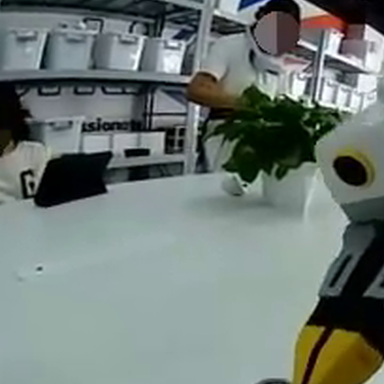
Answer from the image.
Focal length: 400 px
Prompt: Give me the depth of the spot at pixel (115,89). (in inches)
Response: The spot at pixel (115,89) sits about 119.6in away.

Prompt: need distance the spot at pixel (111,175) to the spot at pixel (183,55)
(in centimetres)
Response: My estimate is 99.0cm.

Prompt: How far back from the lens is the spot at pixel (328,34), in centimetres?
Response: That's 377.9cm.

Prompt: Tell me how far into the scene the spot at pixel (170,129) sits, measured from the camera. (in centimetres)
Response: About 322.9cm.

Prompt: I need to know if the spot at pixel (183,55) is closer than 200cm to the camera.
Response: Nope.

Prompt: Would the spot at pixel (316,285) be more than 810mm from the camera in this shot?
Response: Nope.

